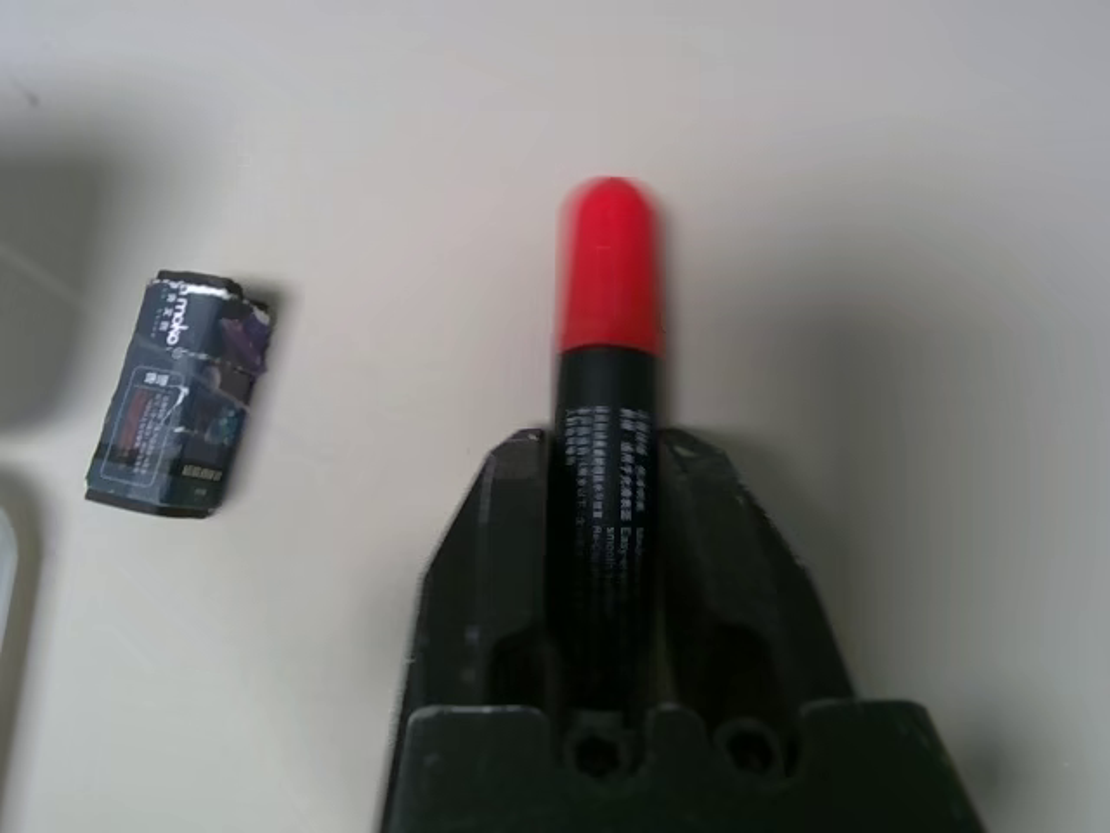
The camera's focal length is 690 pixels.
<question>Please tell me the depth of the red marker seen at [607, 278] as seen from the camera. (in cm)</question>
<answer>12 cm</answer>
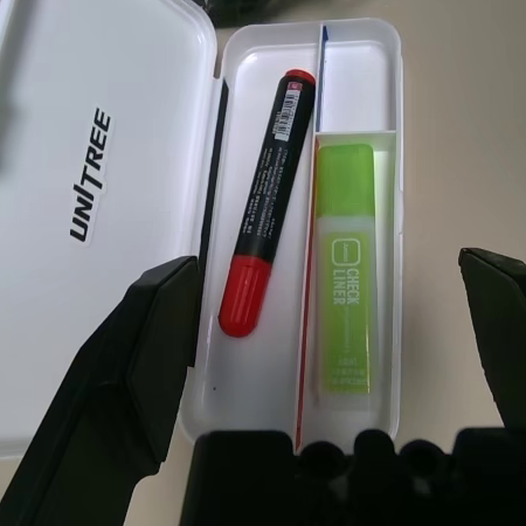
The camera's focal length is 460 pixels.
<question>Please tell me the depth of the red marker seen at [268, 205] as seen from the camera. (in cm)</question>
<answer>20 cm</answer>
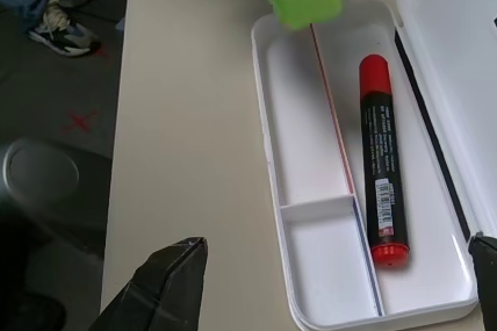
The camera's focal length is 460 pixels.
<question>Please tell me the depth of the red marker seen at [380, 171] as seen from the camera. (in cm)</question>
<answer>22 cm</answer>
